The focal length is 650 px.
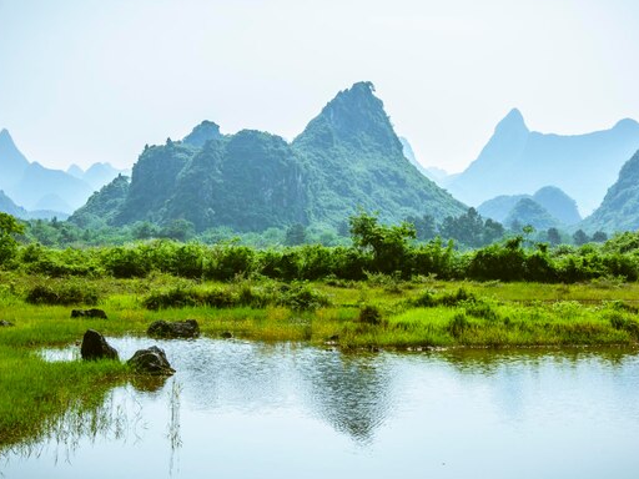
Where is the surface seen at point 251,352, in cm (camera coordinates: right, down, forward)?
(-185, 308, 1788)

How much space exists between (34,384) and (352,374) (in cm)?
673

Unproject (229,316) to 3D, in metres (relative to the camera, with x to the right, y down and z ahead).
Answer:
(-3.19, 2.71, 23.16)

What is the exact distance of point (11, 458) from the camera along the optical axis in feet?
32.7

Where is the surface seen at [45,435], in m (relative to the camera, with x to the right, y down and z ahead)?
(-4.55, 3.27, 10.98)

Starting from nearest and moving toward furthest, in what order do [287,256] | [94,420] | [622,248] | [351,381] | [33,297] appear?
[94,420] → [351,381] → [33,297] → [287,256] → [622,248]

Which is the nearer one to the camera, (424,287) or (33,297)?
(33,297)

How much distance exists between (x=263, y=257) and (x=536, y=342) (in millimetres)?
20895

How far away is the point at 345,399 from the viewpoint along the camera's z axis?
13.0 metres

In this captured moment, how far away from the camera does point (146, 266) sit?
3805cm

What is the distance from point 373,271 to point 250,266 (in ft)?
24.5

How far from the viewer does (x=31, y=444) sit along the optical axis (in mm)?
10562

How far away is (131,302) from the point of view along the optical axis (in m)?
25.9

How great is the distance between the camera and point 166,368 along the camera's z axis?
1534 centimetres

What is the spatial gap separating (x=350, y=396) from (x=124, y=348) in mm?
7764

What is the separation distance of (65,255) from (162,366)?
27.0 m

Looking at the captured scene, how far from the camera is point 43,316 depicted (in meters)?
22.1

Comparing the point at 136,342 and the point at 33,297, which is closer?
the point at 136,342

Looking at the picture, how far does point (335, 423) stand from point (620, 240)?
176ft

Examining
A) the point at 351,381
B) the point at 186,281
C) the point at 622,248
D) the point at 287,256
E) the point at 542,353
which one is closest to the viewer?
the point at 351,381

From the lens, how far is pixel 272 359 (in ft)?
55.7

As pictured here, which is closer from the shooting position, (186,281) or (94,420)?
(94,420)

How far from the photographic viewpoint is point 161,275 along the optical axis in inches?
1414
